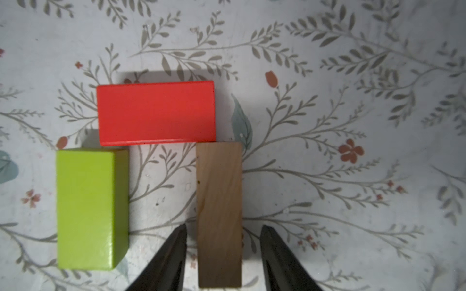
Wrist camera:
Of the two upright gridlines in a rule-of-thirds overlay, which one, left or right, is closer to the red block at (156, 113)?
Left
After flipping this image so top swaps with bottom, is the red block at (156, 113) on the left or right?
Left
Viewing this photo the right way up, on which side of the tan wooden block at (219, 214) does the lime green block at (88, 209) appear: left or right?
Left
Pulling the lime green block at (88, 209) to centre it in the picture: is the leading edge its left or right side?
Right
